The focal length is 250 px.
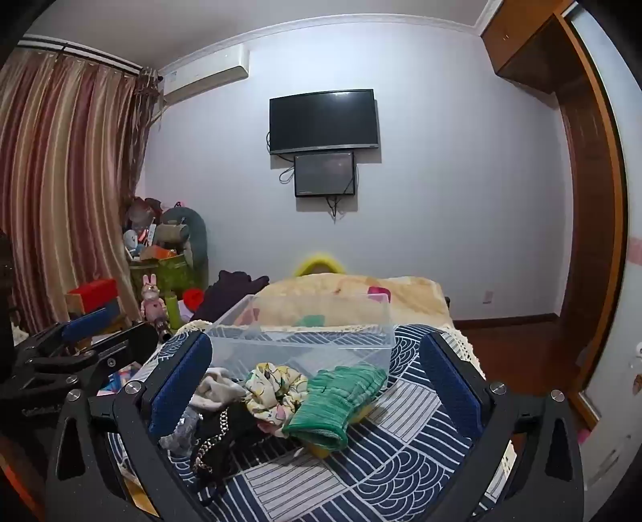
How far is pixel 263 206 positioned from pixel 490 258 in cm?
144.2

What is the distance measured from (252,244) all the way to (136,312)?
911 millimetres

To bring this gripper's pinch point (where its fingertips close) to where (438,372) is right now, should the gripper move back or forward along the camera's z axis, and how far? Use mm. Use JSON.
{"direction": "back", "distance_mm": 44}

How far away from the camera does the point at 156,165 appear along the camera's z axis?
150.9 cm

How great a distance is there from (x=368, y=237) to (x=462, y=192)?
0.641 m

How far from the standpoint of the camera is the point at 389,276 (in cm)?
140.1

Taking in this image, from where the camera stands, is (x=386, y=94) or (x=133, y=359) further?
(x=386, y=94)

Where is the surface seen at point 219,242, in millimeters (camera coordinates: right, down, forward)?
(-629, -163, 1557)

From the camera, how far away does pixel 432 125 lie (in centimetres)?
116.6

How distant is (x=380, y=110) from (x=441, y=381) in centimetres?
151.1

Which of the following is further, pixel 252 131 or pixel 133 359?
pixel 252 131

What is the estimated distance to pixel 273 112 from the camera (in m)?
1.242

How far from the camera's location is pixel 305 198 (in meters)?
1.390

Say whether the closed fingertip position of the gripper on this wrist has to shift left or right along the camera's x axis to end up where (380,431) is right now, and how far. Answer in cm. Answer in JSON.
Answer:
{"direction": "right", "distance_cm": 5.8}

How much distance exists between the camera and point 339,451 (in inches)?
6.50

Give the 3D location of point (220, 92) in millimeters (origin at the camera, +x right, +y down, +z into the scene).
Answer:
(-645, -1195, 1308)

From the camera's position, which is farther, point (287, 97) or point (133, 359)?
point (287, 97)

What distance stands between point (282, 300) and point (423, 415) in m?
0.259

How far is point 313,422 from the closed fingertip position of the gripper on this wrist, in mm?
78

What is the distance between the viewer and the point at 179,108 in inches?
54.11

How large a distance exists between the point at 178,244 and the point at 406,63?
1857 millimetres

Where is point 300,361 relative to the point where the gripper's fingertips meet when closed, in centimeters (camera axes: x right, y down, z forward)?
(-1.5, 5.8, 11.0)

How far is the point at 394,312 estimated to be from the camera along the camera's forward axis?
648 millimetres

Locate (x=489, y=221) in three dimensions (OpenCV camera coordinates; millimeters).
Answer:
(1055, -279, 1214)

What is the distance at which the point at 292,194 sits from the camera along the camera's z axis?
55.03 inches
